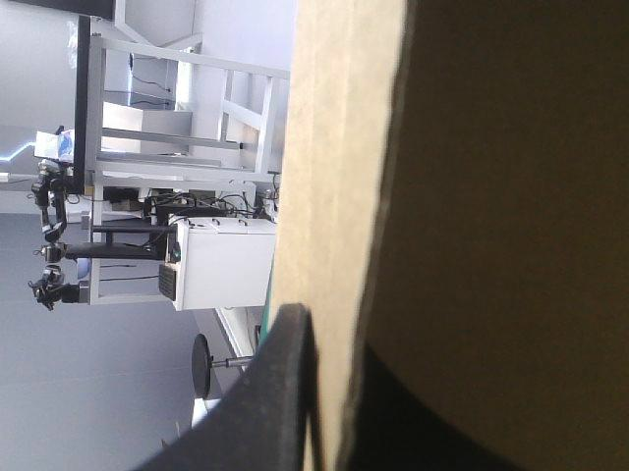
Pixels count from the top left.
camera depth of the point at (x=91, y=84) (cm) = 237
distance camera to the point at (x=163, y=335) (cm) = 387
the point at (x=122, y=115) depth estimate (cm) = 412
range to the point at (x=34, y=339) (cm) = 349
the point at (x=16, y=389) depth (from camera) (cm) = 308
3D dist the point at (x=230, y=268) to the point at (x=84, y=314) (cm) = 198
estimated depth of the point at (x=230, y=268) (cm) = 250
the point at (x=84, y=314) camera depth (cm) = 384
